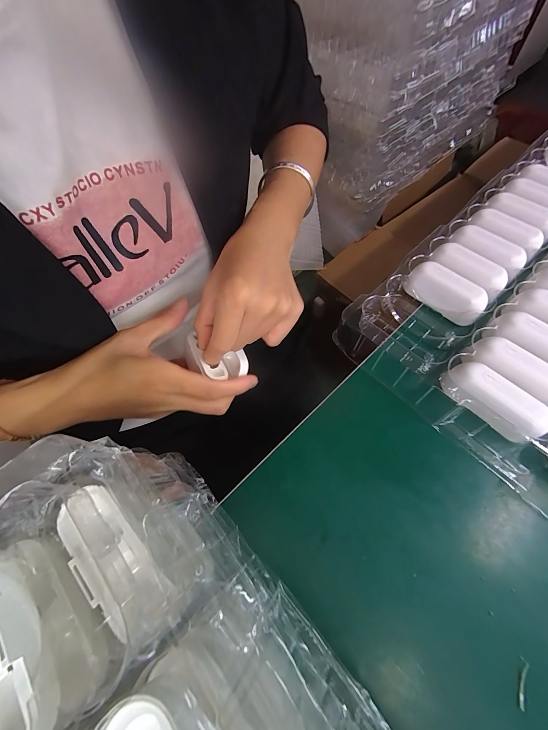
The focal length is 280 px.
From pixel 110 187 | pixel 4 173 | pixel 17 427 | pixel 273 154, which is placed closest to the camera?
pixel 4 173

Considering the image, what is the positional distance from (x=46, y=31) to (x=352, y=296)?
2.025 feet

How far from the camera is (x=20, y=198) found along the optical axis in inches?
5.68

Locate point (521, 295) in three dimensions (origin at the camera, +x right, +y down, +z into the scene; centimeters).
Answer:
(19.3, -5.4, 21.8)

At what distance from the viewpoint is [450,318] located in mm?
237

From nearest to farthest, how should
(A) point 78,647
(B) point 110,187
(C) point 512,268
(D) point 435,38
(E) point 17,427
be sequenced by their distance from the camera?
(A) point 78,647 → (B) point 110,187 → (E) point 17,427 → (C) point 512,268 → (D) point 435,38

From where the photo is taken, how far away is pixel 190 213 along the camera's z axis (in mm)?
223

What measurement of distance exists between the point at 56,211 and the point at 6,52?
6.0cm

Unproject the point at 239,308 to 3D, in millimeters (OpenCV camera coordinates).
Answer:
(-25, -41, 202)

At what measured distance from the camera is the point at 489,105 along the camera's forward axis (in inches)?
33.46

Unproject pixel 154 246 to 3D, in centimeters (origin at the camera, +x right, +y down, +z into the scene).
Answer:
(-9.2, -9.1, 21.4)

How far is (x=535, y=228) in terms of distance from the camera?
0.243m

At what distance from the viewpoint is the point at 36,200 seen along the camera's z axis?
0.148 metres

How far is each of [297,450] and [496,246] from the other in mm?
240

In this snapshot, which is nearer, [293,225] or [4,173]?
[4,173]

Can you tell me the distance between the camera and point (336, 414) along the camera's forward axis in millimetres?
212

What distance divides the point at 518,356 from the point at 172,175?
0.890 feet

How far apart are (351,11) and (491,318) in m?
0.741

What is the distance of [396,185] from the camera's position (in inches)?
30.19

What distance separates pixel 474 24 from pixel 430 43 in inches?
6.22

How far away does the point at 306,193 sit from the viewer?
0.281m

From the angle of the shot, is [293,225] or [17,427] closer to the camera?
[17,427]

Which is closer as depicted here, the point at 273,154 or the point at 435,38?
the point at 273,154
